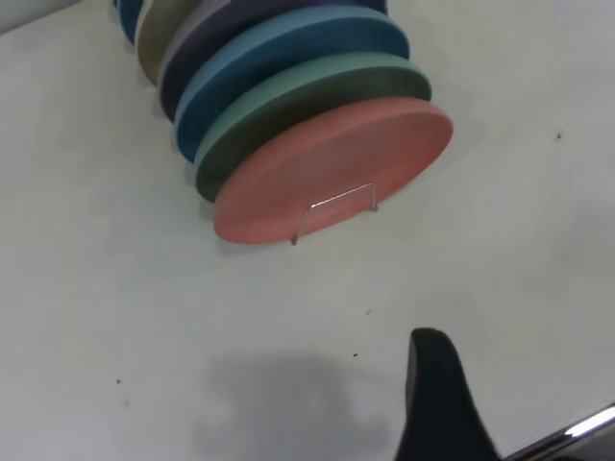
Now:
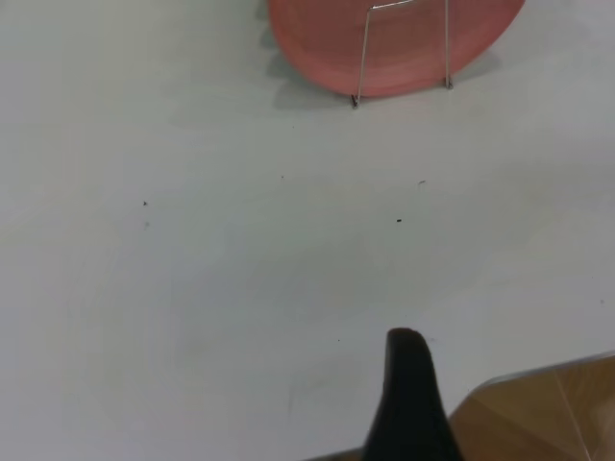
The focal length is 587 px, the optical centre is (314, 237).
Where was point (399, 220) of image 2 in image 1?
[355, 354]
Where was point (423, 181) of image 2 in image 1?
[368, 311]
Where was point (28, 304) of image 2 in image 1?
out of view
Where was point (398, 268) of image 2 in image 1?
[362, 400]
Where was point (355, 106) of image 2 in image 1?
[294, 244]
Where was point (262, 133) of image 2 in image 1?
[212, 283]
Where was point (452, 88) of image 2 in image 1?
[377, 210]
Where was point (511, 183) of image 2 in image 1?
[442, 300]
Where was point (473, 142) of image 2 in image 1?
[404, 263]
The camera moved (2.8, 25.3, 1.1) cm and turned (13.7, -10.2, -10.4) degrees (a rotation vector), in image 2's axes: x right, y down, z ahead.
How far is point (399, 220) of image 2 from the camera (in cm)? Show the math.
Same point in image 1: (355, 354)
Lens distortion: small
With the camera's turn undone = (355, 354) rotated by (-13.7, 10.2, 10.4) degrees = (432, 532)
Parallax in y = 532 - 220 = 312 px
Pixels from centre = 532 - 237 = 295 px
Depth = (focal length * move down - pixels from centre * move ahead) / parallax = (587 * 25.3 - 295 * 1.1) / 312 = (14851.1 - 324.5) / 312 = 14526.6 / 312 = 46.6 cm
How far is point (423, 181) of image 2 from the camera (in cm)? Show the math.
Same point in image 1: (368, 311)
Lens distortion: small
With the camera's turn undone = (368, 311) rotated by (-13.7, 10.2, 10.4) degrees = (454, 485)
Parallax in y = 485 - 181 = 304 px
Pixels from centre = 485 - 237 = 248 px
Depth = (focal length * move down - pixels from centre * move ahead) / parallax = (587 * 25.3 - 248 * 1.1) / 304 = (14851.1 - 272.8) / 304 = 14578.3 / 304 = 48.0 cm
